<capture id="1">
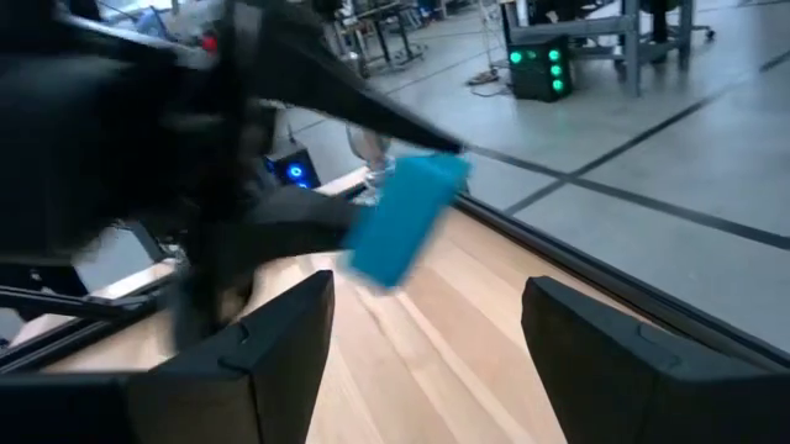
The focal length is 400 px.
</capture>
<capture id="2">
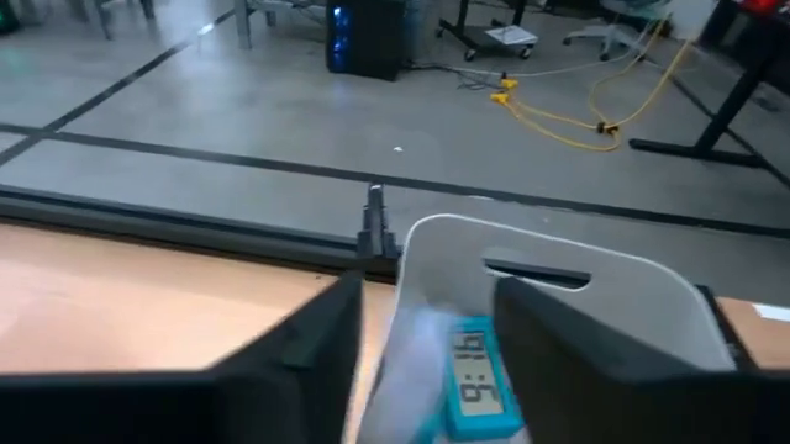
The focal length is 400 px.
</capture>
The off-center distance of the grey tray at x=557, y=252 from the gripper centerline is 3 inches to the right.
